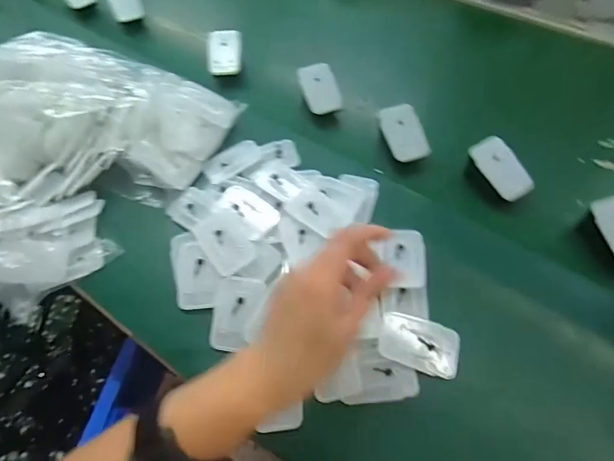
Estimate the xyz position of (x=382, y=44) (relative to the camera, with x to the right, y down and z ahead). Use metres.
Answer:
(0.144, -0.354, 0.754)

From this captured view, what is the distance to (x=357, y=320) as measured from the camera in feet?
0.85

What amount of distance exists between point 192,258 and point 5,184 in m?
0.22

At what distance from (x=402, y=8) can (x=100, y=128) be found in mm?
558

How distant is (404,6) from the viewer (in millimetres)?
708

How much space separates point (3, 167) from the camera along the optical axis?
44.0 cm

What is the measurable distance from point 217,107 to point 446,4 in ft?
1.51

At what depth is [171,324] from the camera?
498 mm

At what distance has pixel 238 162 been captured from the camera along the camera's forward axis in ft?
1.53

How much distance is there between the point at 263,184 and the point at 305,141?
0.342 feet

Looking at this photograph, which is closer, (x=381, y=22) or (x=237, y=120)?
(x=237, y=120)

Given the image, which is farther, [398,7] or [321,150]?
[398,7]

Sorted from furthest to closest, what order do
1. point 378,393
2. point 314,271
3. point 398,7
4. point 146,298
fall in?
point 398,7 > point 146,298 > point 378,393 > point 314,271

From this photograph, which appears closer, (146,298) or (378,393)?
(378,393)

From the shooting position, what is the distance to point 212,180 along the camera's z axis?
0.46 m

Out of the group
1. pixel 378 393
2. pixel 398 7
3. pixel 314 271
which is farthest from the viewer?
pixel 398 7

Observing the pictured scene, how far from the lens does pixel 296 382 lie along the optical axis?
0.839 ft

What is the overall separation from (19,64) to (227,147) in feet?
0.81

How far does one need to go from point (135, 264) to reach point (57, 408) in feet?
0.66

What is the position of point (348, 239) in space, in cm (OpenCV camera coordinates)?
(2.8, 0.6, 26.8)

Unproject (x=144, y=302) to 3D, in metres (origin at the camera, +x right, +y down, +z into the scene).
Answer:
(-0.200, 0.088, 0.485)

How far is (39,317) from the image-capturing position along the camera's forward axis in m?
0.52

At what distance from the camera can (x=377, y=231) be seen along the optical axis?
28.3 cm
